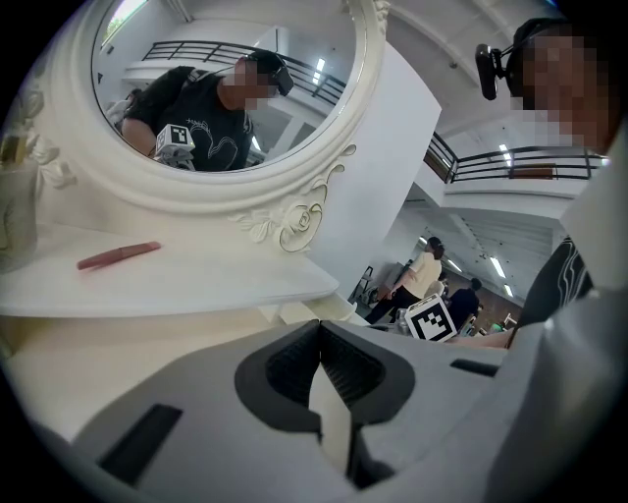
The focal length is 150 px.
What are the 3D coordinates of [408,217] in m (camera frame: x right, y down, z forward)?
(2.573, -0.899, 3.690)

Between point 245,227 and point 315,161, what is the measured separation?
177 millimetres

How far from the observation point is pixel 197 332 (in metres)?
0.16

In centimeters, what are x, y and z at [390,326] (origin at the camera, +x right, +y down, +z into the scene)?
(14.3, 14.9, 25.1)

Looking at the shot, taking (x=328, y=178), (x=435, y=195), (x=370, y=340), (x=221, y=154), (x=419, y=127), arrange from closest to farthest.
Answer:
(x=370, y=340), (x=221, y=154), (x=328, y=178), (x=419, y=127), (x=435, y=195)

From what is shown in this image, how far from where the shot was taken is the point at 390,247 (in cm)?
381.7

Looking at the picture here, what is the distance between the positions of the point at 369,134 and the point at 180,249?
75.0 cm

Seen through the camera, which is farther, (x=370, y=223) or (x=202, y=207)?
(x=370, y=223)

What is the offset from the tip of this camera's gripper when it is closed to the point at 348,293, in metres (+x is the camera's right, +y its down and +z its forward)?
(0.165, 0.178, 0.651)

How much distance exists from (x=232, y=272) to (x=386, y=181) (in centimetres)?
70.1

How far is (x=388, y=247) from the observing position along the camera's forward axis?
380.6 centimetres

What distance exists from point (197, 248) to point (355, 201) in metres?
0.58

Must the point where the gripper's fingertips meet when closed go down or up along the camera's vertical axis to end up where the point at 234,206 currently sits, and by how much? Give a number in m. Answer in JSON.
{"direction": "up", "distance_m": 0.116}

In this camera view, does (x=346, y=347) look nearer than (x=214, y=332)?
Yes

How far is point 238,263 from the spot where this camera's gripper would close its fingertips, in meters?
0.18

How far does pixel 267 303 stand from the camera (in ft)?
0.60

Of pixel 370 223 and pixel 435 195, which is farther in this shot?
pixel 435 195

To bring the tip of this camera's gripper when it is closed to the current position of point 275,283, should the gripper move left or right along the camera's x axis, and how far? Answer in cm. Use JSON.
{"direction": "left", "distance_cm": 7.5}

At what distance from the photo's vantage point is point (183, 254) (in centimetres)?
16.1

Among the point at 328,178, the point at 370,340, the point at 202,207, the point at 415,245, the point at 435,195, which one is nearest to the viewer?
the point at 370,340

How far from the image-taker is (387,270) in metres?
3.96

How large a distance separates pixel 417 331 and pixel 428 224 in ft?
16.28

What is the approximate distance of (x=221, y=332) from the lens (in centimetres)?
18.2

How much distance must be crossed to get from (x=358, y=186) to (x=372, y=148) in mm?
187

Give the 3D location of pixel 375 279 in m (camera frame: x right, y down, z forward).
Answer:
(1.659, 0.836, 3.957)

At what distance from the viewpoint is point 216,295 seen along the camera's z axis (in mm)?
141

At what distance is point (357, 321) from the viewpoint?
0.41 metres
